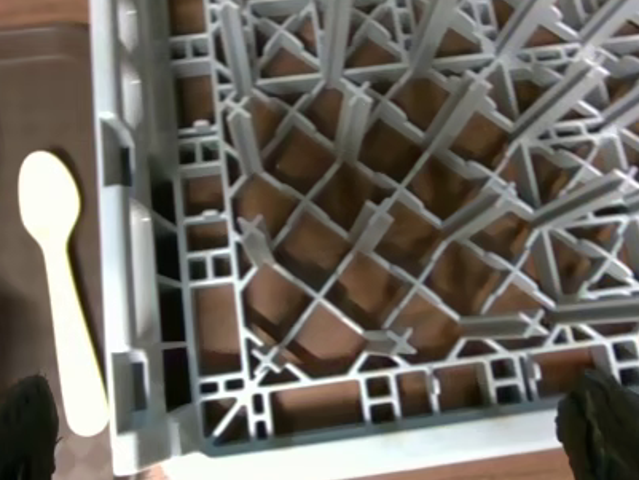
closest between the surface at (x=145, y=434) and the surface at (x=552, y=477): The surface at (x=145, y=434).
range to the surface at (x=31, y=468): 3 inches.
deeper object, the surface at (x=282, y=224) vs the surface at (x=166, y=452): The surface at (x=282, y=224).
dist the surface at (x=282, y=224) to the surface at (x=552, y=477): 8 inches.
camera depth of the surface at (x=282, y=230): 11 inches.
